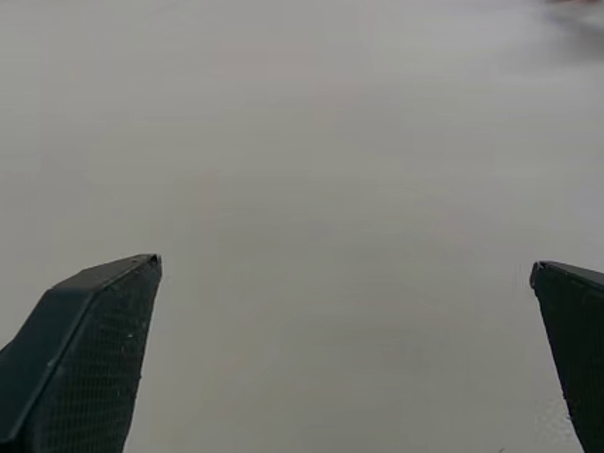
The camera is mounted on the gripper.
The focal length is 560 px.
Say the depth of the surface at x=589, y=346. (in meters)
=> 0.082 meters.
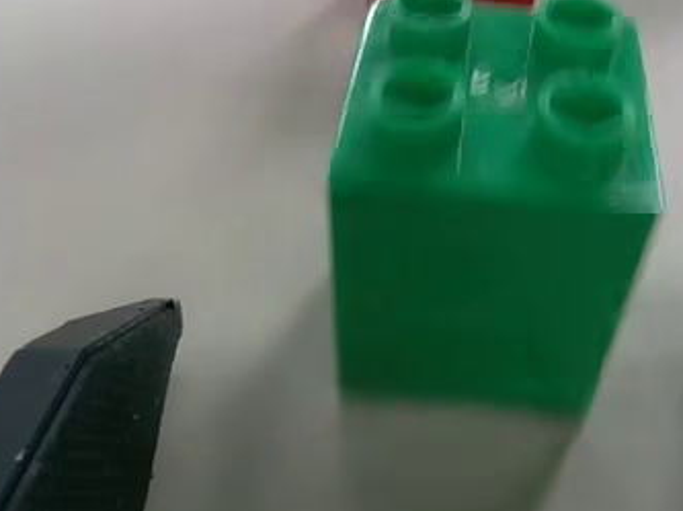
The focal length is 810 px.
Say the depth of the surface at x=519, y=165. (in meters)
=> 0.079 meters.
